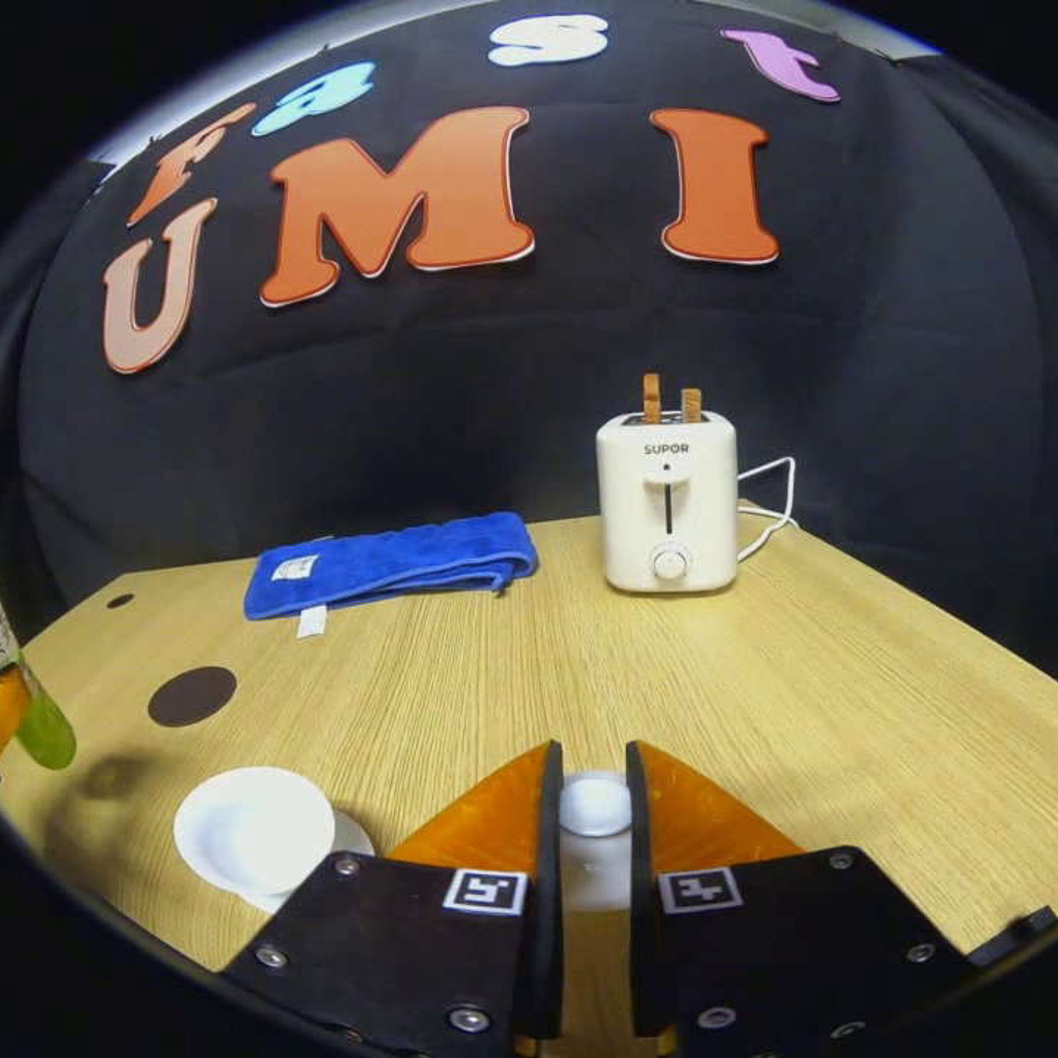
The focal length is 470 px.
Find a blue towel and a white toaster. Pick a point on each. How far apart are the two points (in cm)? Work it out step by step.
Blue towel: at (475, 553), depth ≈ 50.7 cm
White toaster: at (664, 460), depth ≈ 38.4 cm
Difference across the image ≈ 20.7 cm
Depth difference = 50.7 - 38.4 = 12.3 cm
Distance = √(difference across the image² + depth difference²) = √(20.7² + 12.3²) = 24.1 cm
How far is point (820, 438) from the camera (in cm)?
64.7
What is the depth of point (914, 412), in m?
0.546
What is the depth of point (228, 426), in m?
0.522
